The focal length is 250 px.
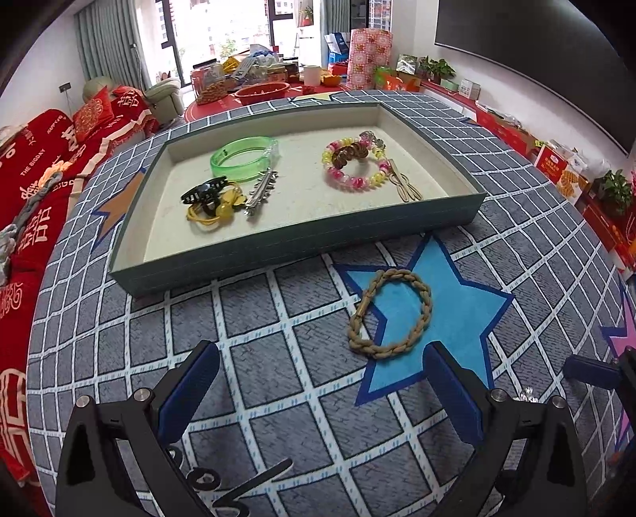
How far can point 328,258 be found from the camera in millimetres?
164

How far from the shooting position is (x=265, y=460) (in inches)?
3.74

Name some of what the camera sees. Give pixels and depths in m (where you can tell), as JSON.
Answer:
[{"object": "shallow teal tray", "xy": [294, 239], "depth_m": 0.145}, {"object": "green bangle", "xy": [241, 158]}, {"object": "braided rope bracelet", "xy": [392, 314]}, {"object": "silver hair clip", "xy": [260, 192], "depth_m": 0.190}, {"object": "brown hair tie", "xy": [350, 153]}, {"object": "grid-patterned tablecloth", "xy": [278, 318], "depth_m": 0.140}]

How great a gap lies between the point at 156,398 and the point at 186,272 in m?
0.09

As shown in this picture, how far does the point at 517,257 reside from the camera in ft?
0.53

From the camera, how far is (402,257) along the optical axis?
0.538ft

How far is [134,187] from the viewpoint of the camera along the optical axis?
9.36 inches

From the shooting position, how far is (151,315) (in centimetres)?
14.1

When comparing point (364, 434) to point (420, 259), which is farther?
point (420, 259)

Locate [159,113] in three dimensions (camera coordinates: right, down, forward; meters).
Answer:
(-1.480, -1.451, 1.534)

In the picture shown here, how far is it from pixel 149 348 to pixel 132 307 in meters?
0.04

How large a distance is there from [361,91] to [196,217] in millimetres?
440

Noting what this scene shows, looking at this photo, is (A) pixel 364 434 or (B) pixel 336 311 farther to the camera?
(B) pixel 336 311

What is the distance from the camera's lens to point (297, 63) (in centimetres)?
96.4

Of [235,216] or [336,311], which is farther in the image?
[235,216]

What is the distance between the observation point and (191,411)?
0.248ft

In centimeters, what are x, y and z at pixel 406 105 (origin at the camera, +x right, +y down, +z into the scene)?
(16.3, -31.7, 36.7)

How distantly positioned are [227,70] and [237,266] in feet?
4.80
